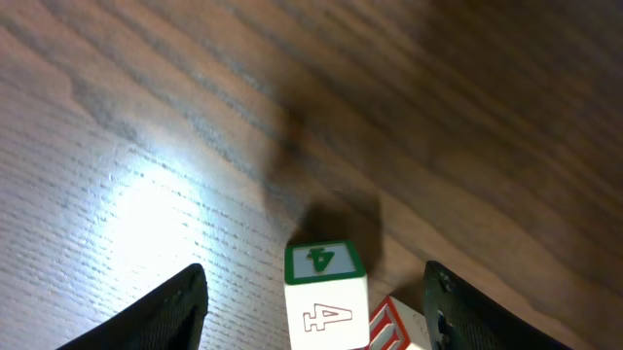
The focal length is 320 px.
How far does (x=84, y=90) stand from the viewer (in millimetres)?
116

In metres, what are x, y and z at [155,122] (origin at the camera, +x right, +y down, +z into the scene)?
(-0.059, -0.019, 0.121)

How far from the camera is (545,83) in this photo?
129 mm

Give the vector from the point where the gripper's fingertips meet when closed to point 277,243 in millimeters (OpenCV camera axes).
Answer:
(-13, -5, 42)

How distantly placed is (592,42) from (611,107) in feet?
0.10

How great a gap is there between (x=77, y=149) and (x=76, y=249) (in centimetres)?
4.3

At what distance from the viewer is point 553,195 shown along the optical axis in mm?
142

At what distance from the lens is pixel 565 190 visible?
14.2 centimetres

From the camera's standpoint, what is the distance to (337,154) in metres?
0.13

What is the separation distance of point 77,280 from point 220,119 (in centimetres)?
9.4

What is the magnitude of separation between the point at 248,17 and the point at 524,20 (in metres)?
0.11

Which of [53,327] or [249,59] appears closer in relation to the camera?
[249,59]

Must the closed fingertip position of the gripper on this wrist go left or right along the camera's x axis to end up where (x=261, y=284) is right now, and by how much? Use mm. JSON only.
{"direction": "left", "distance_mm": 21}

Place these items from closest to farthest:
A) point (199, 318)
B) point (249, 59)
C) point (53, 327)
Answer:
point (199, 318) < point (249, 59) < point (53, 327)

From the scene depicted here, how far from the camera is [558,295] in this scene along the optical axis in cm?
15.6

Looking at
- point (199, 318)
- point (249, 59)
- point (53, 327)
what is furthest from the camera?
point (53, 327)

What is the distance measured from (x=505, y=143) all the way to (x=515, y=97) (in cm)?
1.9

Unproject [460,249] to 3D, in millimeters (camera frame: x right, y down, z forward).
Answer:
(70, 35, 145)

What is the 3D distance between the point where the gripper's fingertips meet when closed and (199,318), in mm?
35

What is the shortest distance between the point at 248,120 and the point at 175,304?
0.232ft

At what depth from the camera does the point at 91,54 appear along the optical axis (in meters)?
0.11

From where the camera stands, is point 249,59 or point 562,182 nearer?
point 249,59

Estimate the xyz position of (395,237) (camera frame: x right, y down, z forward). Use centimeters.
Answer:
(3.9, 2.9, 14.1)

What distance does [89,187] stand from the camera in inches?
4.92

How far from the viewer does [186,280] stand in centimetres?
8.6

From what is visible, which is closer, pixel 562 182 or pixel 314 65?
pixel 314 65

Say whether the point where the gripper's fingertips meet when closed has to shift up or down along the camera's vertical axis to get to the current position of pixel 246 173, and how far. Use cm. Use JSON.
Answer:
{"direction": "up", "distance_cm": 3.5}
